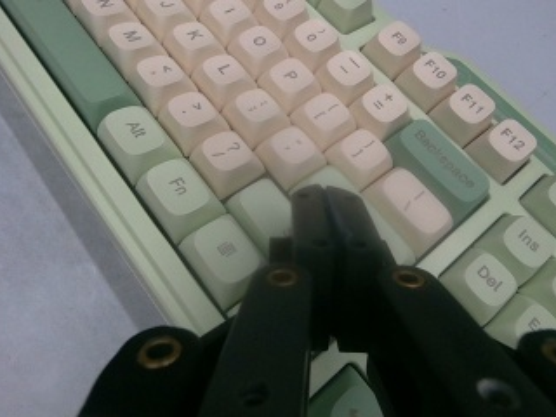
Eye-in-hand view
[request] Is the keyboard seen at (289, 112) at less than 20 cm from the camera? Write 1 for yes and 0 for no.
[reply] 1
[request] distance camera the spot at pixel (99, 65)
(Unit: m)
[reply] Approximately 0.125 m.
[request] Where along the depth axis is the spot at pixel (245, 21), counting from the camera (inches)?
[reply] I'd estimate 5.6 in.
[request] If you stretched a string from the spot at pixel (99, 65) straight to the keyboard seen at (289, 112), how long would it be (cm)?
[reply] Approximately 6.4 cm.
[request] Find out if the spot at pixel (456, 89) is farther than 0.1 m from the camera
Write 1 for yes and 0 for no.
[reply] 1
